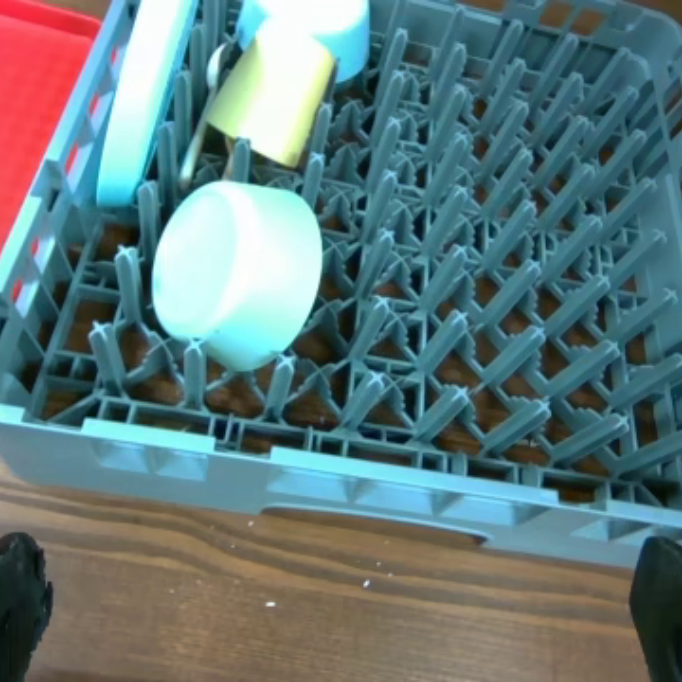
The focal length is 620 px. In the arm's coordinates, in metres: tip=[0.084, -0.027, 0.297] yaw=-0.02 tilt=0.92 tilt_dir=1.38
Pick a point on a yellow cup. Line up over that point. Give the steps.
Yellow cup: at (273, 88)
Going straight down, the gripper lands at: (225, 628)
Offset right in the image ≈ -0.003 m
Offset up in the image ≈ 0.334 m
Image right, in the arm's axes = (cos(yaw), sin(yaw)) = (cos(-0.02), sin(-0.02)) = (1.000, -0.020)
Image up, in the arm's axes = (-sin(yaw), cos(yaw)) = (0.020, 1.000)
Move = offset right * image right + offset up * image up = -0.003 * (1.000, -0.020) + 0.334 * (0.020, 1.000) = (0.004, 0.334) m
Goal = tip + move = (0.084, -0.027) + (0.004, 0.334) = (0.088, 0.307) m
Length of the move = sqrt(0.004^2 + 0.334^2) = 0.334 m
Lined up already (within 0.02 m)? 0.334 >= 0.02, so no
